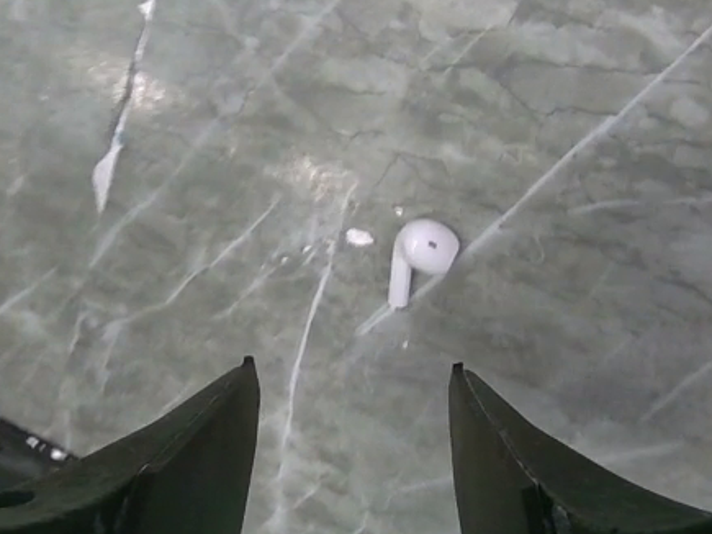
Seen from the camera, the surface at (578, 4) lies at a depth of 16.9 cm.
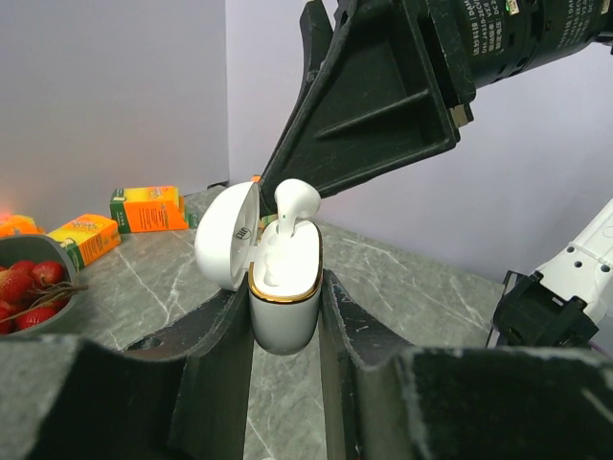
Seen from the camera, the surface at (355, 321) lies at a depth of 9.1 cm.
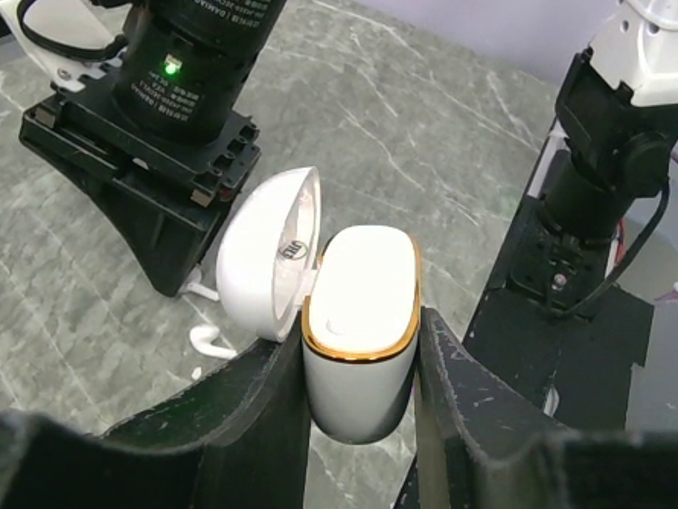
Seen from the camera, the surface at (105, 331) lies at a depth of 36.4 cm.
